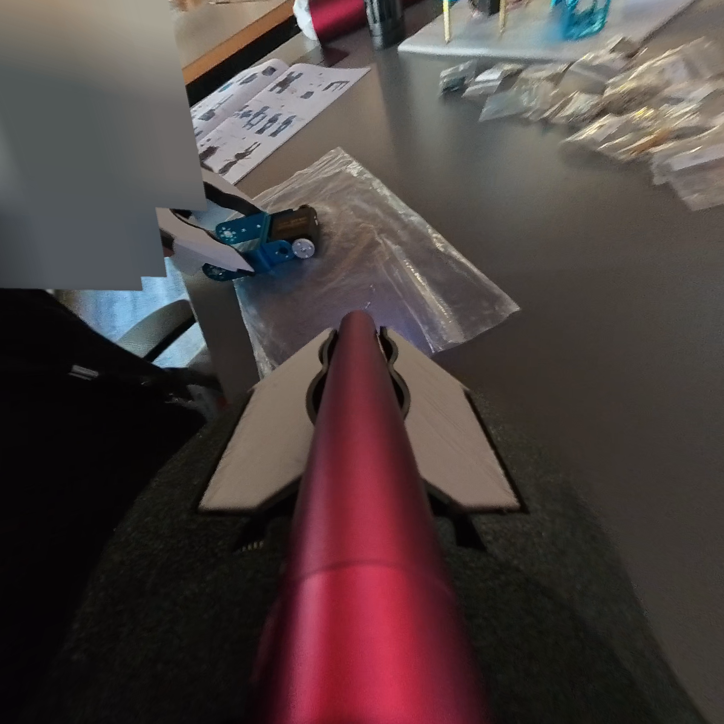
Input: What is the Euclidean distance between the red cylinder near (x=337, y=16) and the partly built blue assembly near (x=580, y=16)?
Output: 0.426 m.
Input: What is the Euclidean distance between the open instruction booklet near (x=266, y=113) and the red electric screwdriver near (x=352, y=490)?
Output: 0.623 m.
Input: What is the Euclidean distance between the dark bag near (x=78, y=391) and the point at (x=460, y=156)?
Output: 0.366 m.
